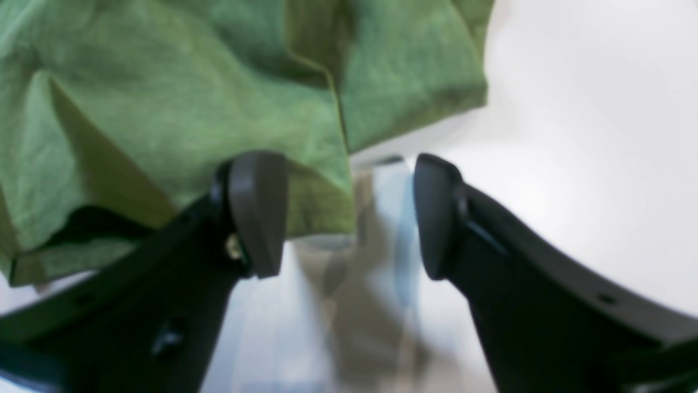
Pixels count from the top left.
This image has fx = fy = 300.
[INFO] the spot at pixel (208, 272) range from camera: 0.078 m
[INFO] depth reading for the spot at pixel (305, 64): 0.123 m
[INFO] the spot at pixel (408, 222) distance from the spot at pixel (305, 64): 0.077 m
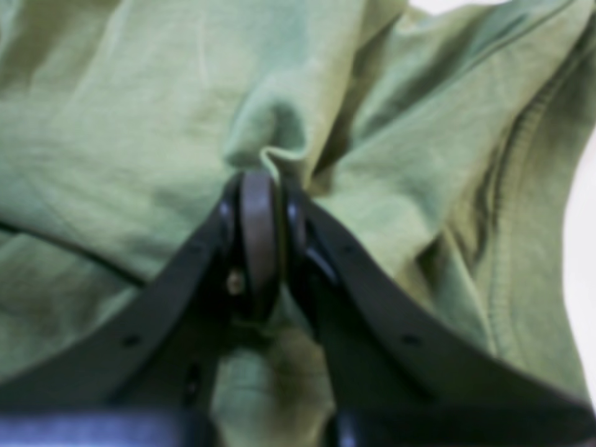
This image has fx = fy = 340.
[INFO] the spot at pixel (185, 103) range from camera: 0.128 m
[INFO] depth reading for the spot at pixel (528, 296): 0.126 m
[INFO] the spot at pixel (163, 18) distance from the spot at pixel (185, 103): 0.039 m
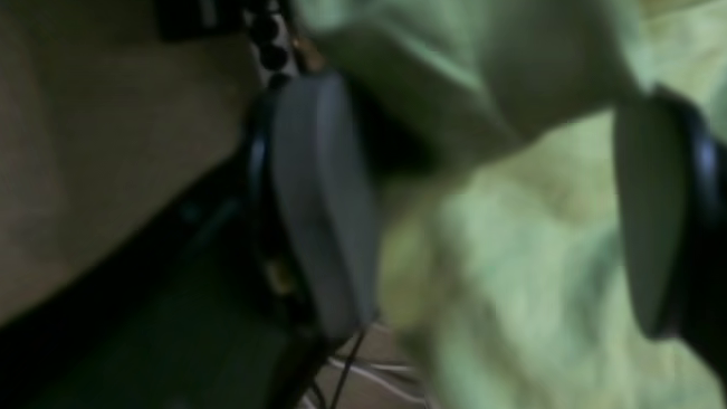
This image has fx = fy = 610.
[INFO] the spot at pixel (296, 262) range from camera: 0.089 m
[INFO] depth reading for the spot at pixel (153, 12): 0.958 m
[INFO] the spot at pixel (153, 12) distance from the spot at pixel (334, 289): 0.960 m
